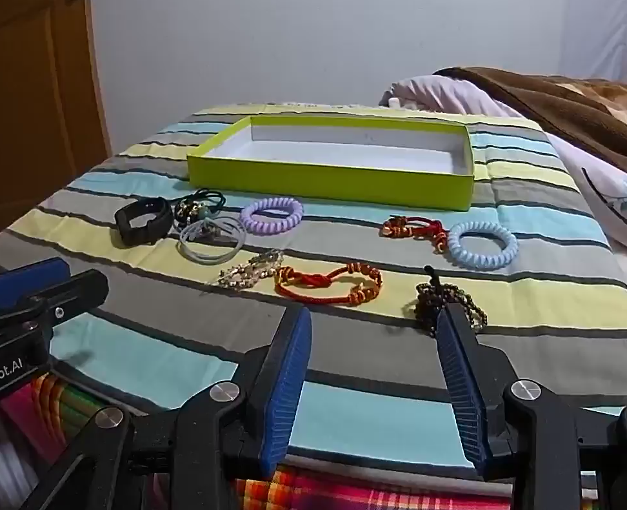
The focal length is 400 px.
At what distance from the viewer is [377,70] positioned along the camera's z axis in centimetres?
144.2

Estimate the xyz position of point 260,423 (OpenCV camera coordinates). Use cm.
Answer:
(-1.2, 3.5, 7.7)

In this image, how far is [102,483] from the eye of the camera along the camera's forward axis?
0.187 feet

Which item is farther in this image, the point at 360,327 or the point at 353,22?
the point at 353,22

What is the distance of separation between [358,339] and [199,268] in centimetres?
13.1

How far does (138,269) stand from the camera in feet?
0.929

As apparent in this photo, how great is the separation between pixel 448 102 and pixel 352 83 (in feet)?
2.702

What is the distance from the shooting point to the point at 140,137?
142.0 centimetres

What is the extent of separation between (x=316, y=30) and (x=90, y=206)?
4.079ft

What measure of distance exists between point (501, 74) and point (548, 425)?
0.907 meters

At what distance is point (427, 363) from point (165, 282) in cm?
18.3

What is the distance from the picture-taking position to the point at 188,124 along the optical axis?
0.603 meters

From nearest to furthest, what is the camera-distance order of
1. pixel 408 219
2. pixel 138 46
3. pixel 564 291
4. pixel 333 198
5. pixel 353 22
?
pixel 564 291 < pixel 408 219 < pixel 333 198 < pixel 138 46 < pixel 353 22

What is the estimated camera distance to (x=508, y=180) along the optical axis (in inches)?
14.03

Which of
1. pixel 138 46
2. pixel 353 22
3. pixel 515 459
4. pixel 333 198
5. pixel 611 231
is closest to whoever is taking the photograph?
pixel 515 459

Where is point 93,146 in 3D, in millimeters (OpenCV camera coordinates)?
(-697, -312, 1066)

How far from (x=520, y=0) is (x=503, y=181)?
5.332 ft

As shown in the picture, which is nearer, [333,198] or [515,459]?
[515,459]

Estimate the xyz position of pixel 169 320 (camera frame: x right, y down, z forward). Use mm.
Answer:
(-91, 42, 236)

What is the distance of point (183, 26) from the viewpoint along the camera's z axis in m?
1.217

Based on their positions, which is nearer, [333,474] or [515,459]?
[515,459]

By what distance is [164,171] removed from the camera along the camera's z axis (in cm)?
43.6

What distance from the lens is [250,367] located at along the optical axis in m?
0.094
